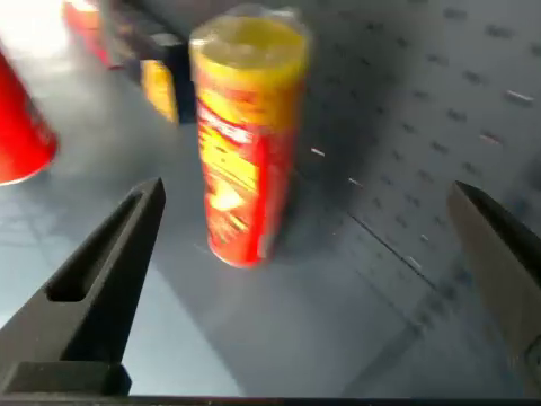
Q: Check the photo: how much farther is pixel <487, 222> than pixel <88, 352>? I need it in cm. Answer in a sentence.
A: The depth of pixel <487, 222> exceeds that of pixel <88, 352> by 2.2 cm.
Q: Check the photo: how much farther is pixel <239, 247> than pixel <517, 326>? I need it in cm. Answer in a sentence.
A: The depth of pixel <239, 247> exceeds that of pixel <517, 326> by 25.4 cm.
Q: Check the photo: how much farther is pixel <182, 205> than pixel <222, 384>? I need it in cm. Answer in a sentence.
A: The depth of pixel <182, 205> exceeds that of pixel <222, 384> by 9.1 cm.
Q: Tell me the distance from the viewpoint to pixel <159, 346>. I need it in cm. Tell me briefly.
A: By my estimate, pixel <159, 346> is 32.1 cm from the camera.
Q: what is distance between pixel <88, 352> and pixel <159, 346>
I need it in cm. Answer in a sentence.
A: Measured point to point, pixel <88, 352> and pixel <159, 346> are 27.2 cm apart.
